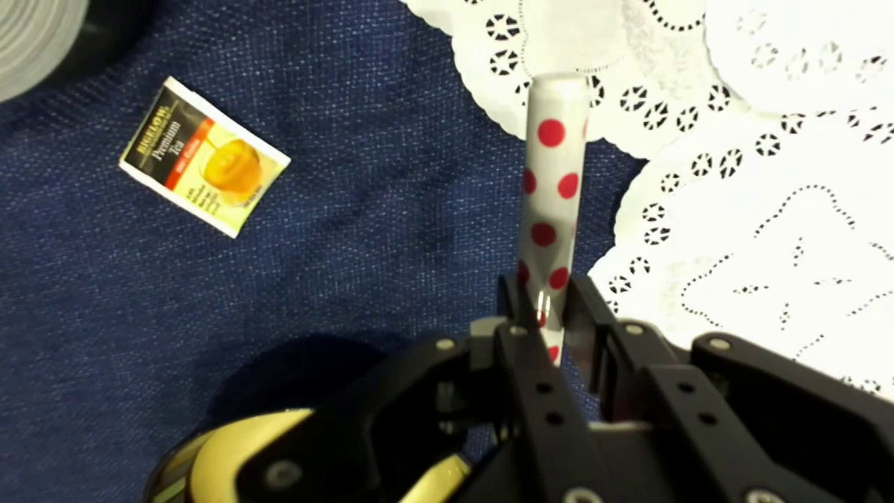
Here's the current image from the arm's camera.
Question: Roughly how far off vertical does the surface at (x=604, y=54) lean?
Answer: 89 deg

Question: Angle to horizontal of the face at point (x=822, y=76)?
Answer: 2 deg

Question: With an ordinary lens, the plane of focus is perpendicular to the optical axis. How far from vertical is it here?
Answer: 63 deg

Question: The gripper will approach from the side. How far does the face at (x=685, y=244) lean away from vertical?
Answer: 88 deg

